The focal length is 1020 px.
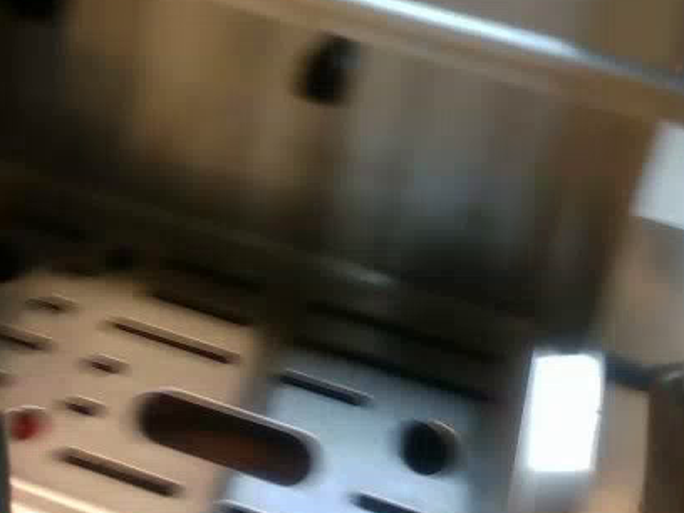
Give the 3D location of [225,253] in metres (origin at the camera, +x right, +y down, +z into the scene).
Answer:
(-0.039, -0.001, 0.346)

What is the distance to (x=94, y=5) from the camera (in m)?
0.301

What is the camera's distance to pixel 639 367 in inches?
13.85

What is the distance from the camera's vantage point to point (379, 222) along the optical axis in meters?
0.330

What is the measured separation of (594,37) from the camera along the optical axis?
13.9cm

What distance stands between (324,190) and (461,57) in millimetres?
184

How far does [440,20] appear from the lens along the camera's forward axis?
141mm

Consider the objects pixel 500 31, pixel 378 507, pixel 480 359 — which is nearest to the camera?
pixel 500 31

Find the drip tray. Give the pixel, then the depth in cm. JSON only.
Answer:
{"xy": [260, 435], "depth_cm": 30.3}

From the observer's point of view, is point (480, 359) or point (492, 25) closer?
point (492, 25)

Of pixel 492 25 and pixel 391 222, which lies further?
pixel 391 222

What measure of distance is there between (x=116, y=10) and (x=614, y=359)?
0.196 m

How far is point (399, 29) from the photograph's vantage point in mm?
143

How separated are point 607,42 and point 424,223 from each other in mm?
187

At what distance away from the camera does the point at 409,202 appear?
1.052 ft

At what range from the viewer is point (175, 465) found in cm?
28.9

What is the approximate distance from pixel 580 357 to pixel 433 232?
6.4 cm

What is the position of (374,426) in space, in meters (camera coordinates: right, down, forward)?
(0.010, 0.051, 0.306)
